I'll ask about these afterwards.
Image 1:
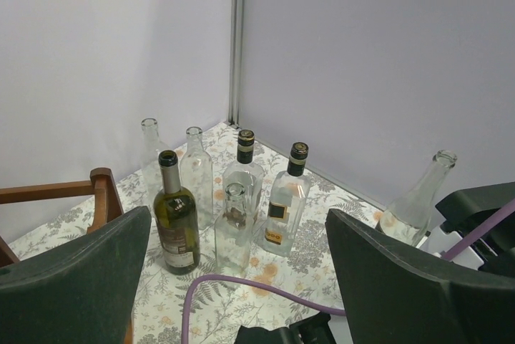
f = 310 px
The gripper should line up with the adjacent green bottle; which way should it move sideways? left
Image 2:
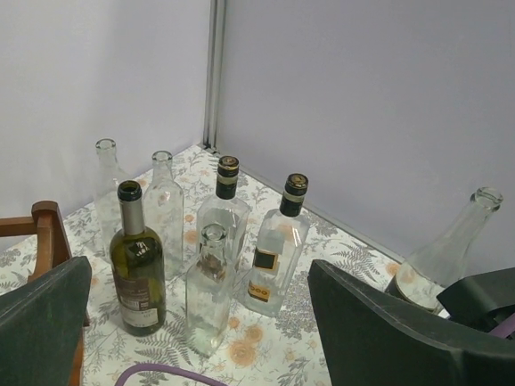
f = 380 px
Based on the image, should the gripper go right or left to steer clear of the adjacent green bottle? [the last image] right
